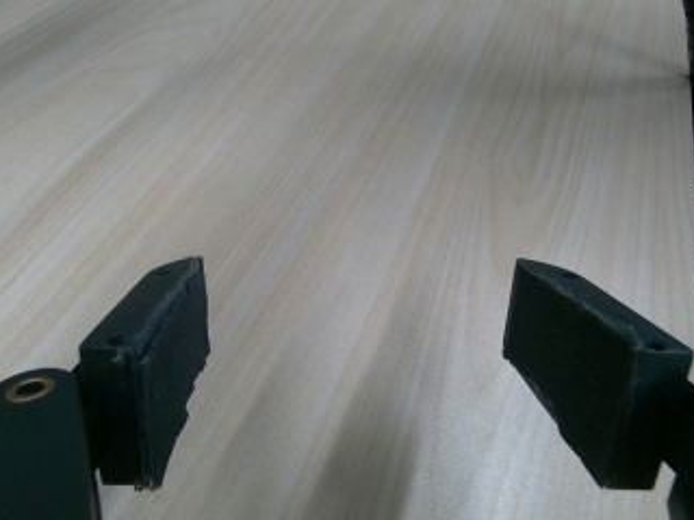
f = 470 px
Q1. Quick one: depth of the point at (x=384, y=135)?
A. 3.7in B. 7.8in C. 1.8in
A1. B

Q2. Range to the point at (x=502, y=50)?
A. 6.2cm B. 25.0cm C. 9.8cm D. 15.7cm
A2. B

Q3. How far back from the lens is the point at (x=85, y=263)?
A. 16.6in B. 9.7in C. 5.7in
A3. C

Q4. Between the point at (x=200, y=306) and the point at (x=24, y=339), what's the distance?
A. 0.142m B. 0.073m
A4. B

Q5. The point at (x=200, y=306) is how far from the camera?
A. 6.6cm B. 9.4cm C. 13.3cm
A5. B

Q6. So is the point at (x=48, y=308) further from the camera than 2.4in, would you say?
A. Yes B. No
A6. A

